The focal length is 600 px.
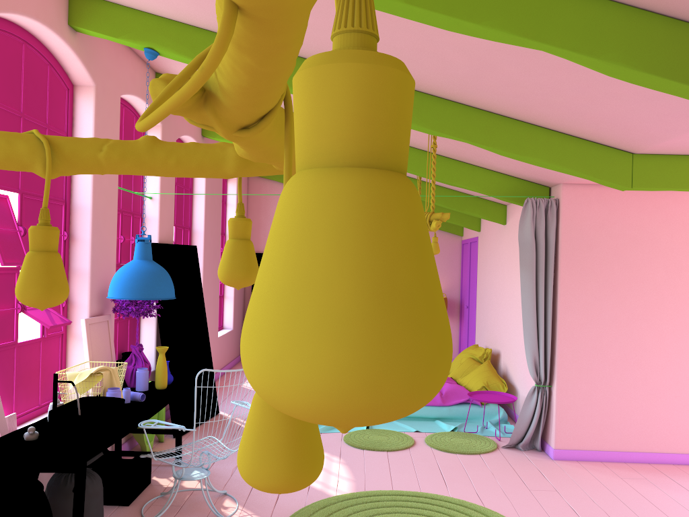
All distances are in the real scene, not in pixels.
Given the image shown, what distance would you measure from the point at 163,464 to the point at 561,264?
454cm

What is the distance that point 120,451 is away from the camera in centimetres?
535

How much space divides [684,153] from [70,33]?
16.1ft

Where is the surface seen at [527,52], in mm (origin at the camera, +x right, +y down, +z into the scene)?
(1050, -1217, 3418)

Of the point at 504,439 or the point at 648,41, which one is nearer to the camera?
the point at 648,41

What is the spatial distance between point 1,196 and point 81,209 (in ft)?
2.89

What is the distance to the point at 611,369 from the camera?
249 inches

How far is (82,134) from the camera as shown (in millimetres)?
5271

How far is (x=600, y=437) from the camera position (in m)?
6.32

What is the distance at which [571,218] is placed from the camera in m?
6.32

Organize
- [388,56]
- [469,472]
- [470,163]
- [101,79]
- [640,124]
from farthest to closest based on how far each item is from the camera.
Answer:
[470,163] > [469,472] > [101,79] > [640,124] > [388,56]

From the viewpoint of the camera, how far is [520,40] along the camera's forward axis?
8.76 feet

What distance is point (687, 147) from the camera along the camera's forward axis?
14.2ft

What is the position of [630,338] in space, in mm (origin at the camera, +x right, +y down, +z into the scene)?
(3028, 778, 6311)

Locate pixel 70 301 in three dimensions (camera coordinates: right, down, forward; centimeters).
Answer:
(-242, 32, 527)

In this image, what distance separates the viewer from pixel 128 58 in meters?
5.98

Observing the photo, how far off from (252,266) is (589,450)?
596cm

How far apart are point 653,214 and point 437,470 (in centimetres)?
350

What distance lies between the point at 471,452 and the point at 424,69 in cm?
414

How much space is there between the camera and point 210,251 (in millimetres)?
9472

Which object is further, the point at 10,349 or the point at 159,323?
the point at 159,323

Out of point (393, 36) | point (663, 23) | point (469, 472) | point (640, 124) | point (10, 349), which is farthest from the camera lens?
point (469, 472)
